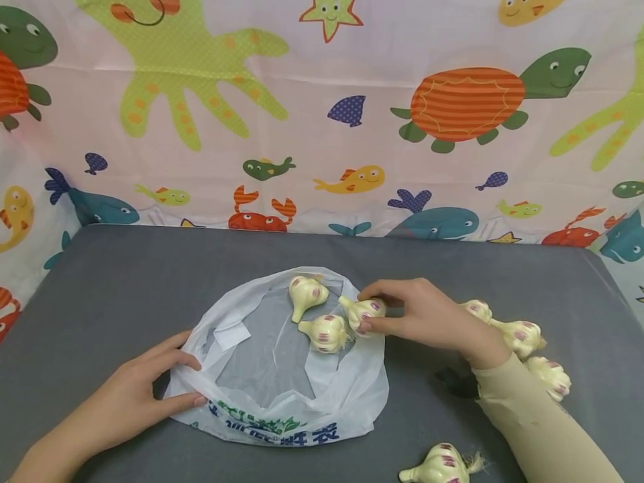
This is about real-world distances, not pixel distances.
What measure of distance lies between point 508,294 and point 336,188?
36.8 cm

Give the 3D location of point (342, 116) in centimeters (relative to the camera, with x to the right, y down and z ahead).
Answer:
(2.8, -18.4, 43.1)

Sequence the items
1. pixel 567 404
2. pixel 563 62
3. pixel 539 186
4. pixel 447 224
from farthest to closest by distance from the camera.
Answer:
pixel 447 224
pixel 539 186
pixel 567 404
pixel 563 62

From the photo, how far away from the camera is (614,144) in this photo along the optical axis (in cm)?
45.6

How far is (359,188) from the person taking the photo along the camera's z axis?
0.54 meters

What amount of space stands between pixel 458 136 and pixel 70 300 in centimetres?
65.3

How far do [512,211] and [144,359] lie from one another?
0.63 metres

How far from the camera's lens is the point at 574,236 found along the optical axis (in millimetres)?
622

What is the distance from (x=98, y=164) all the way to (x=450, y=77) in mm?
524

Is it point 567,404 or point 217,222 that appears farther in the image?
point 217,222

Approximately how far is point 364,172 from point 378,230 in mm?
155

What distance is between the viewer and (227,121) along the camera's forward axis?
452 millimetres

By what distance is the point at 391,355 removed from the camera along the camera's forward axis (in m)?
0.49

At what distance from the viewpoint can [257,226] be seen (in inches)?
24.75

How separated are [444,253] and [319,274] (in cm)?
26.0

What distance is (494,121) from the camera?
1.436ft

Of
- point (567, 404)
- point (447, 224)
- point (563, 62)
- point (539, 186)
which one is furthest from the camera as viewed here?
point (447, 224)

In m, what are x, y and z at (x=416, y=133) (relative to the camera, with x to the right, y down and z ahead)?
(0.134, -0.170, 0.454)

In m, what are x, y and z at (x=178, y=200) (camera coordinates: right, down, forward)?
(-0.251, -0.081, 0.585)

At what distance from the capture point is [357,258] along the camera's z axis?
60.1 centimetres

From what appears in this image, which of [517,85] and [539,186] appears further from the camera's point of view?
[539,186]

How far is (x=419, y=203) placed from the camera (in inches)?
22.31

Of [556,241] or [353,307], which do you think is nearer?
[353,307]
